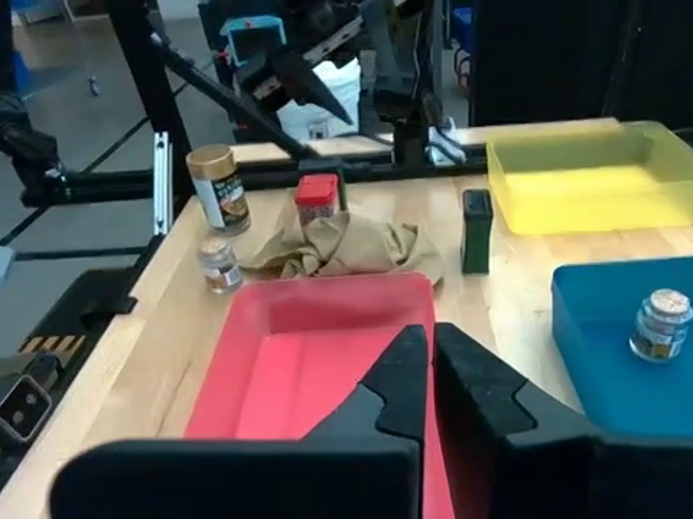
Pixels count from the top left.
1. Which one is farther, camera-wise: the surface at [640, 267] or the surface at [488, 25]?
the surface at [488, 25]
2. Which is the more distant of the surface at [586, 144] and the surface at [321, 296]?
the surface at [586, 144]
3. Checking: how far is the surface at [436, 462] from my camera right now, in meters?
roughly 0.357m
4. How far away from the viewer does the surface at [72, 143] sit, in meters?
roughly 3.477m
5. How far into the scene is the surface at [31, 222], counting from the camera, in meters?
roughly 2.564m
